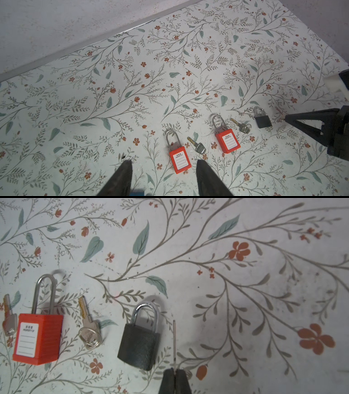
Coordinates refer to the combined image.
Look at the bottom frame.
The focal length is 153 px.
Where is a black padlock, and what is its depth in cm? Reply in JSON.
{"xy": [139, 345], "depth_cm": 12.5}
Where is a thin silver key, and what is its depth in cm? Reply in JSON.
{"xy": [174, 343], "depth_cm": 12.8}
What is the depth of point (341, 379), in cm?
9.5
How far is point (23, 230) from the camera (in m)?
0.210
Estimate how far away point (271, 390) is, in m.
0.105
